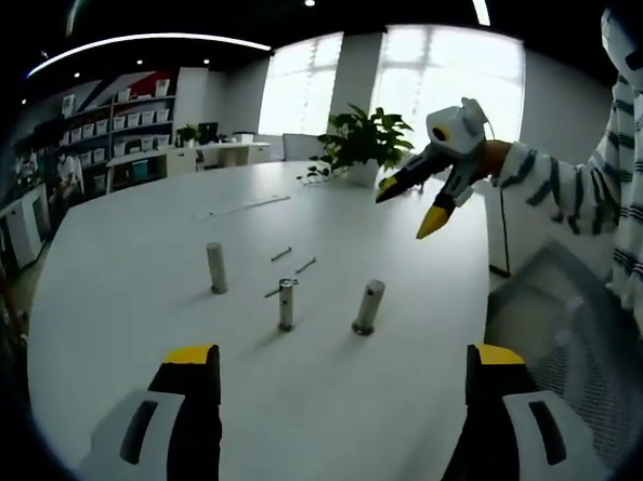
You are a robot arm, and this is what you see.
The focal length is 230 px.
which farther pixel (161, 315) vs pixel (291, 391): pixel (161, 315)
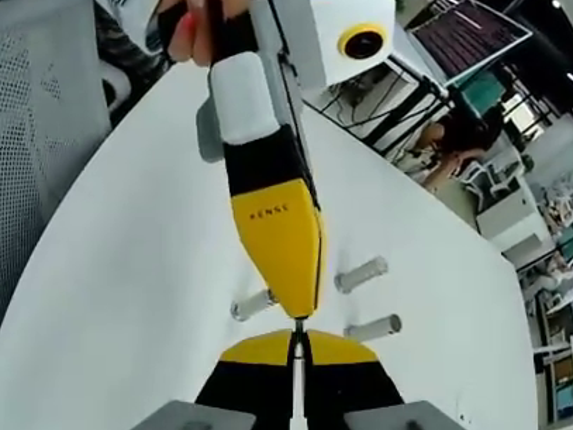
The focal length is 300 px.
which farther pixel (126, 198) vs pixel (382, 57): pixel (126, 198)
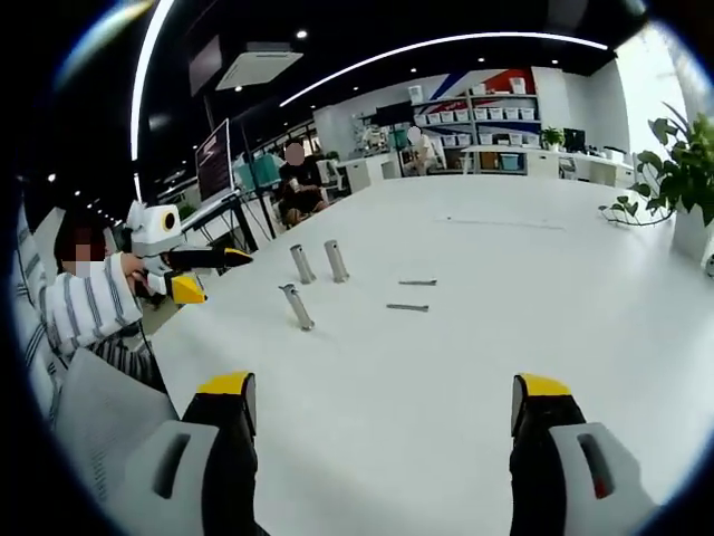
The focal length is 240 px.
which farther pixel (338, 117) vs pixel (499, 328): pixel (338, 117)
